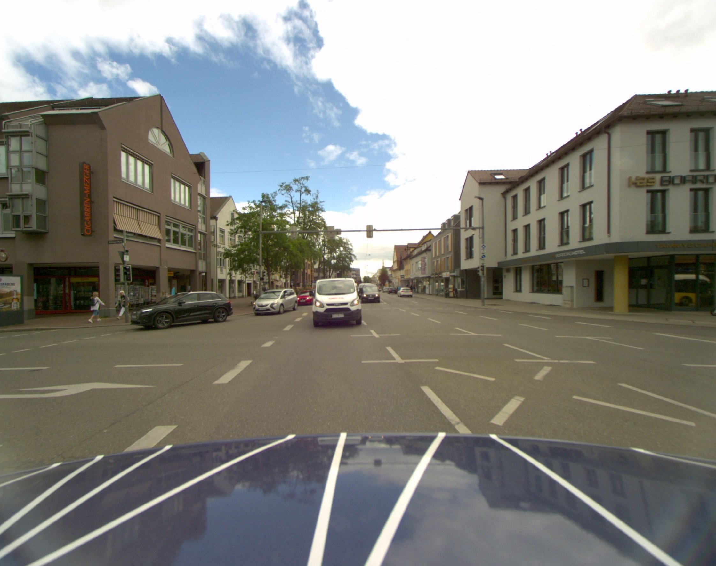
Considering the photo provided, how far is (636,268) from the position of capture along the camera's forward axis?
1986 cm

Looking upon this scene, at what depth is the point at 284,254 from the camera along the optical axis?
26.4 metres

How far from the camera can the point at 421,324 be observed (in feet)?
43.2

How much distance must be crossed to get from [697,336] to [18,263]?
32.9 meters

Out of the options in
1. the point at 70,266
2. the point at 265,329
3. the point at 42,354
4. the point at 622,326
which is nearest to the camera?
the point at 42,354

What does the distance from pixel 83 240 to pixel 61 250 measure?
151cm

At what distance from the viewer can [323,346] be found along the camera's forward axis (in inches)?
323

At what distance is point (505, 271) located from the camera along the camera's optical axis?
29.7m

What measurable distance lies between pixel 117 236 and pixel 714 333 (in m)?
29.6

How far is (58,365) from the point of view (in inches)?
266

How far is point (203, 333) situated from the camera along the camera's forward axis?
1158 centimetres

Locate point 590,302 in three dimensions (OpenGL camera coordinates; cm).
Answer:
(1505, -129, -1974)

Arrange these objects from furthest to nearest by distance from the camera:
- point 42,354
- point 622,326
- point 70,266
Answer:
point 70,266 → point 622,326 → point 42,354

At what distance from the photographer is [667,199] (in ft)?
54.5

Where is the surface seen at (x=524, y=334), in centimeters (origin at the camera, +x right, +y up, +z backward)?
(587, -185, -1062)

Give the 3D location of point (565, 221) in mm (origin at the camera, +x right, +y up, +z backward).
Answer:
(14563, 4323, -21424)

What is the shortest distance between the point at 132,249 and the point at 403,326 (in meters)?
18.0

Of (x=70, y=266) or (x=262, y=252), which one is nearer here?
(x=70, y=266)

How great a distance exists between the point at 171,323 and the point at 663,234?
25.8m

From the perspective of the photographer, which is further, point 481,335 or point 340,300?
point 340,300

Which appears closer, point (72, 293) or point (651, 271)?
point (651, 271)

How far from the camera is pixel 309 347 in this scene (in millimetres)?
8333

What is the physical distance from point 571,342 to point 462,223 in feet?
89.0
